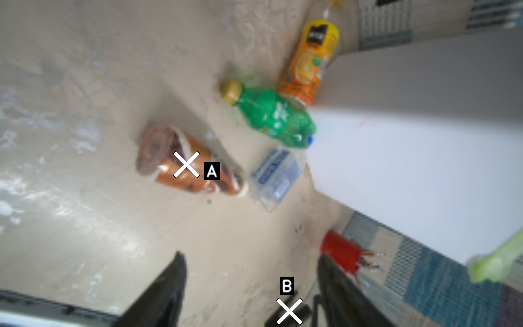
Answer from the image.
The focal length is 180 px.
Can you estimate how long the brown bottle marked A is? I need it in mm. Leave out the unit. 143
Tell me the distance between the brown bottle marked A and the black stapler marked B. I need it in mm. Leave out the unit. 629
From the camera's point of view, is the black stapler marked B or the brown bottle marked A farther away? black stapler
